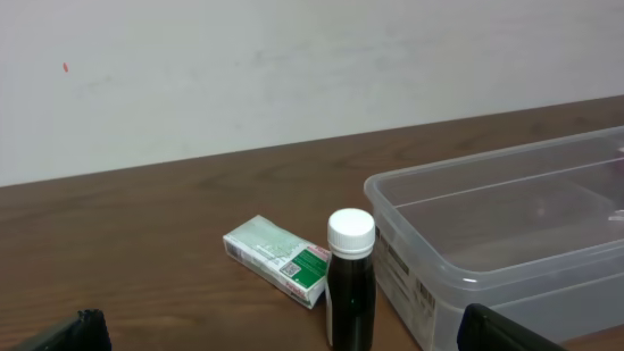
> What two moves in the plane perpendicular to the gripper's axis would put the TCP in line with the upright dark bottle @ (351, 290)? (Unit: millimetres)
right: 50mm, down: 89mm
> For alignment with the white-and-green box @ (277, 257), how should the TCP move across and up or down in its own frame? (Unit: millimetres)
right: 3mm, down: 126mm
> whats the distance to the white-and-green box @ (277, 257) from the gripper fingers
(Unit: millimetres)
241mm
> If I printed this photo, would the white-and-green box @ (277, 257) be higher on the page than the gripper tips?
yes
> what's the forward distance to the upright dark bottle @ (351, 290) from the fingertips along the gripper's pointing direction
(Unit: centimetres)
11.8cm
